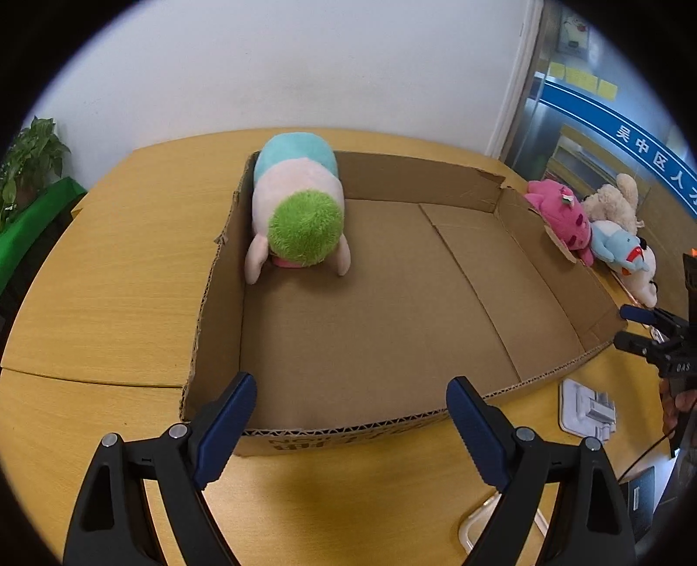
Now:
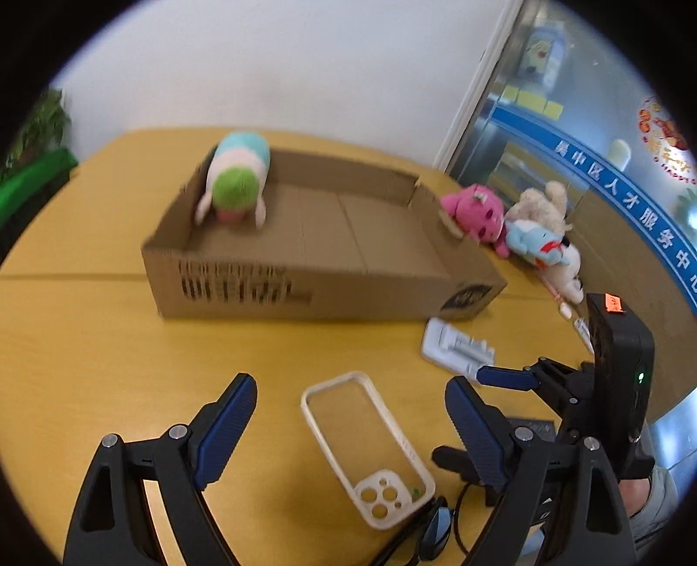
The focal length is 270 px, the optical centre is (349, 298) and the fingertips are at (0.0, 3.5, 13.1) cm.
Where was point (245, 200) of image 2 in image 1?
[326, 245]
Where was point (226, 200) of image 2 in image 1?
[298, 247]
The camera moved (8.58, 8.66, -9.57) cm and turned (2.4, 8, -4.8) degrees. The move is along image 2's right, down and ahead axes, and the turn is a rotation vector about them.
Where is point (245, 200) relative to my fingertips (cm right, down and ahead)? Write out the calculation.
Same point in image 1: (326, 245)
Lens distortion: too large to triangulate
Depth ~ 30.3 cm
Right of the camera ~ -13.0 cm
Down from the camera ~ -12.2 cm
From the fingertips = (right, down, depth) - fingertips = (-13.0, -12.2, 30.3) - (0.0, 3.5, 13.1) = (-13.0, -15.7, 17.2) cm
Between the fingers? no
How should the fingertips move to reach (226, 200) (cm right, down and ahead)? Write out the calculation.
Same point in image 1: (298, 247)
Lens distortion: too large to triangulate
Depth ~ 28.7 cm
Right of the camera ~ -14.8 cm
Down from the camera ~ -12.0 cm
From the fingertips = (right, down, depth) - fingertips = (-14.8, -12.0, 28.7) - (0.0, 3.5, 13.1) = (-14.8, -15.5, 15.6) cm
Between the fingers? no
